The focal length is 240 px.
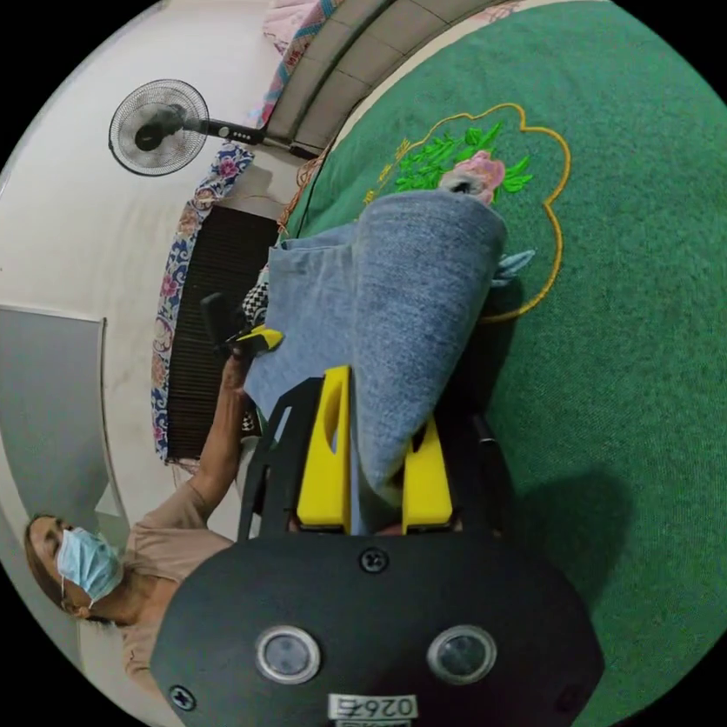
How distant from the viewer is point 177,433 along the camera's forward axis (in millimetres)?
1450

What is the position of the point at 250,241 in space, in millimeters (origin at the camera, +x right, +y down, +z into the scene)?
(-783, -840, 1484)

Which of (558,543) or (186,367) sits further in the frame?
(186,367)

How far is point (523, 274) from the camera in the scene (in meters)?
0.14

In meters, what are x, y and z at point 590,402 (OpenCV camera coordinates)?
(0.125, 0.020, 0.098)

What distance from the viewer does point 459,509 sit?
58 mm

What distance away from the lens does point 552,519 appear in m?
0.10

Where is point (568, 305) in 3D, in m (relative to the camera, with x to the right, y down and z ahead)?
(0.123, -0.037, 0.114)

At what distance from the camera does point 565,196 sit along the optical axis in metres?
0.11

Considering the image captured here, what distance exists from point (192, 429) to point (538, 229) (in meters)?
2.03

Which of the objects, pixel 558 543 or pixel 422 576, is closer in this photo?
pixel 422 576

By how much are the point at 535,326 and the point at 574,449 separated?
0.264 ft

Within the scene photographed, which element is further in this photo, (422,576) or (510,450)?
(510,450)

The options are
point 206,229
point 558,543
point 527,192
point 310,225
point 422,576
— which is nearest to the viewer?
point 422,576

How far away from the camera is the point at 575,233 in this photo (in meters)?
0.11

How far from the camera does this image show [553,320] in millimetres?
122

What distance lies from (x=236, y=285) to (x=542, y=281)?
175.4 cm

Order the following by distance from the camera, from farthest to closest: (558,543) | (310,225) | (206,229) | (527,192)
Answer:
(206,229), (310,225), (527,192), (558,543)

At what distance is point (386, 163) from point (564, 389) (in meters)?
0.44

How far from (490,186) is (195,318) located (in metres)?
1.76

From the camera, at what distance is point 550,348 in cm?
12.3

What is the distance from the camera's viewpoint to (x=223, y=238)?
139.3 centimetres

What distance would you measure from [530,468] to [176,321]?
1.86 m
